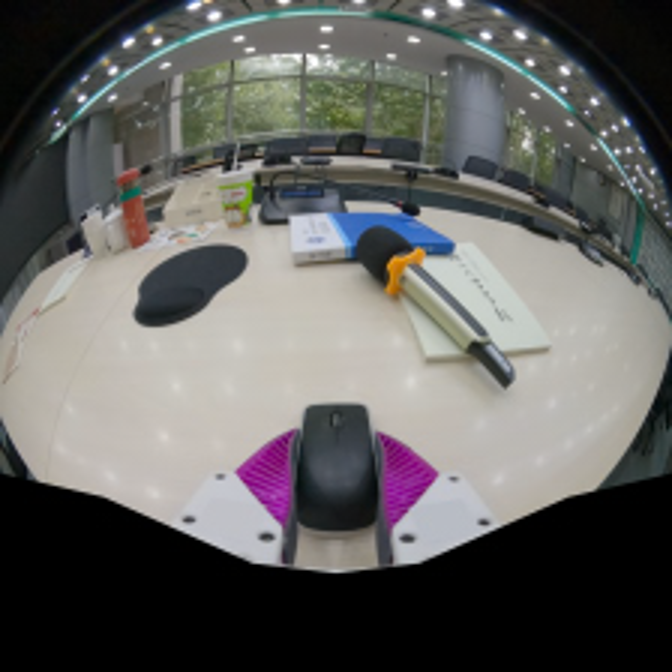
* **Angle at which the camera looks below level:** 44 deg
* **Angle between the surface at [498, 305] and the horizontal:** 3 deg
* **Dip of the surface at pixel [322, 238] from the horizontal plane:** 2 deg
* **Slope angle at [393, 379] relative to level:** 0 deg
